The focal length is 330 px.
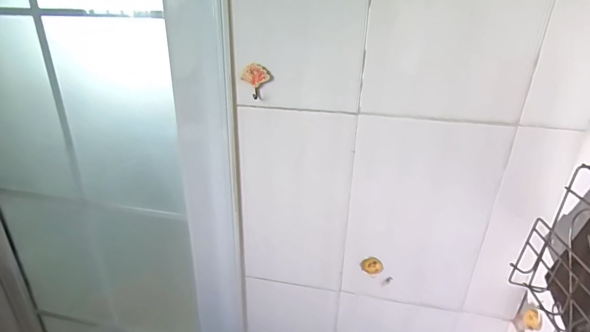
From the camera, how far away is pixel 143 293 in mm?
1265

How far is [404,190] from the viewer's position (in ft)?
2.06

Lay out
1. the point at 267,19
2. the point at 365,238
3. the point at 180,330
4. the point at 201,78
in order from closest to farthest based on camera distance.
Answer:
the point at 267,19, the point at 201,78, the point at 365,238, the point at 180,330

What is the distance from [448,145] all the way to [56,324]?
1463 mm

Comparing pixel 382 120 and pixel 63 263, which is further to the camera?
pixel 63 263

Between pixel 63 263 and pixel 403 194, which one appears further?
pixel 63 263

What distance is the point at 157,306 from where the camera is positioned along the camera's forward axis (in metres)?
1.29

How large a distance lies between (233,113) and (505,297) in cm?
65.5

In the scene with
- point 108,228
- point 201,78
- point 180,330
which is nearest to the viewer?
point 201,78

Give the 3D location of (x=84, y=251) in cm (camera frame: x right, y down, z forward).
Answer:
(-72.0, 29.2, 114.0)

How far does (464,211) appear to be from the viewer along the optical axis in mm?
617

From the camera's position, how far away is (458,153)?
0.58m

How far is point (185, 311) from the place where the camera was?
4.273ft

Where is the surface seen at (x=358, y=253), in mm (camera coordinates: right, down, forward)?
(132, 182, 691)

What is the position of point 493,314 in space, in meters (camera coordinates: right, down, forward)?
(0.419, 0.313, 0.703)

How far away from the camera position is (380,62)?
542 mm

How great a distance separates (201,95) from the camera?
62.7cm

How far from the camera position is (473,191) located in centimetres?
59.5

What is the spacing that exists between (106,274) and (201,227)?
62.8cm

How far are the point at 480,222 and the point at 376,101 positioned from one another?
0.30 meters

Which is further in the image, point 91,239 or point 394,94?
point 91,239

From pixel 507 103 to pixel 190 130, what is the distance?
584 millimetres

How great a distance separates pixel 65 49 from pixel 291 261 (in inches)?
26.71
